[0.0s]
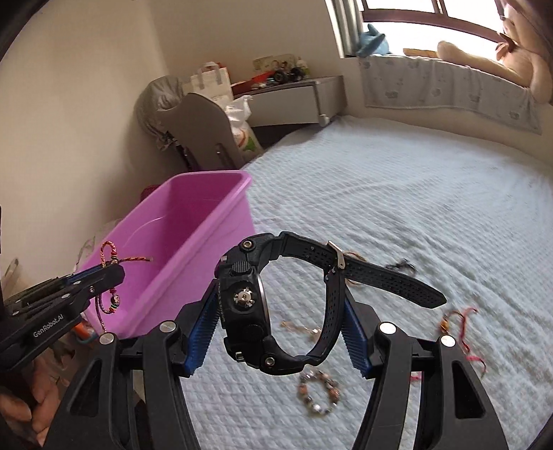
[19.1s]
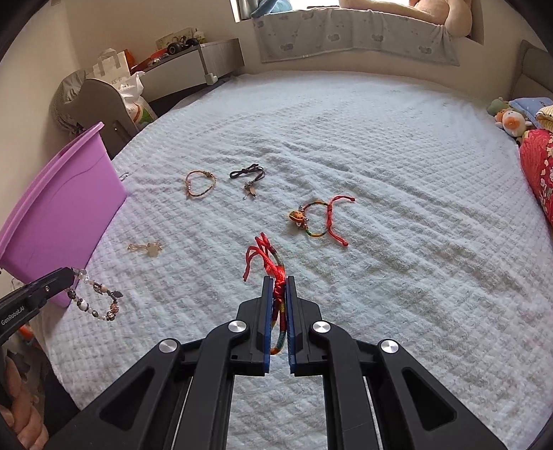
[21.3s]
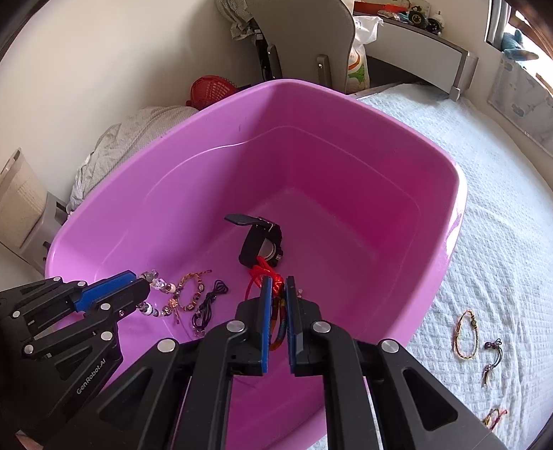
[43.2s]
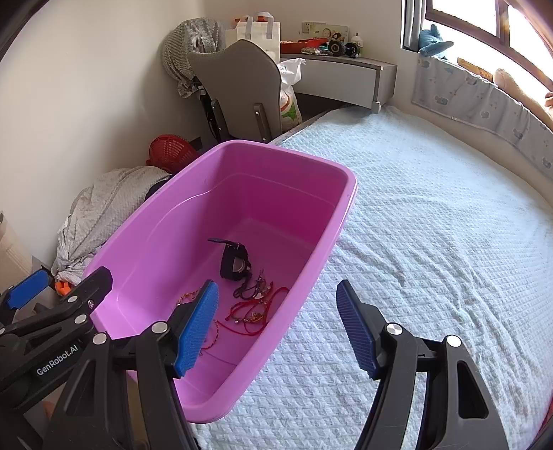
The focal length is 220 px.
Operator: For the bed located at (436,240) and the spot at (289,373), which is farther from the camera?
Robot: The bed located at (436,240).
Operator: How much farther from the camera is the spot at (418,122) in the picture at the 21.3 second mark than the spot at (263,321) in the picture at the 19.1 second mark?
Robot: 396mm.
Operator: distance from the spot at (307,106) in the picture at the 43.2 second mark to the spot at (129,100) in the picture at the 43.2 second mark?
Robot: 936mm.
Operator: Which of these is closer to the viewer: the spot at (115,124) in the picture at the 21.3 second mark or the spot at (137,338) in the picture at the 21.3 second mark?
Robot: The spot at (137,338) in the picture at the 21.3 second mark.
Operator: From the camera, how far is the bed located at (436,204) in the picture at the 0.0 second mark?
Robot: 467mm.
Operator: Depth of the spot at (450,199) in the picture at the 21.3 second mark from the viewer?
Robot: 130mm.
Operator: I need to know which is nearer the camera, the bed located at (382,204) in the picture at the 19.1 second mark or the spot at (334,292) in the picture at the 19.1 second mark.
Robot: The spot at (334,292) in the picture at the 19.1 second mark.
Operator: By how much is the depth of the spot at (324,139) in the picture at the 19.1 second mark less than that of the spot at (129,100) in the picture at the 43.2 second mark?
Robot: 392mm.
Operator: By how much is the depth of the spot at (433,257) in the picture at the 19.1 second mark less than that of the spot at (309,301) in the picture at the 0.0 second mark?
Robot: 151mm.
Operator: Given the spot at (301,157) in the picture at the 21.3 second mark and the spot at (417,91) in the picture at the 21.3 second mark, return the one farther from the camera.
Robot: The spot at (417,91) in the picture at the 21.3 second mark.
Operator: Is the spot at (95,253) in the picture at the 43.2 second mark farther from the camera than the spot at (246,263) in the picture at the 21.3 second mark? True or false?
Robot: True.
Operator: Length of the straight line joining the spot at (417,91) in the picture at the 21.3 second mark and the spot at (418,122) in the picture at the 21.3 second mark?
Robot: 270mm.
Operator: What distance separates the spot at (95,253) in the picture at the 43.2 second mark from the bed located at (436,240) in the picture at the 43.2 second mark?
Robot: 1170mm.
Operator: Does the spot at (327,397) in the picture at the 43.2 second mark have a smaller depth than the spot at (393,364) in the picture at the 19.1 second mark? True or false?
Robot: False.
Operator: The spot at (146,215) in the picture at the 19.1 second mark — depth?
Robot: 356mm.
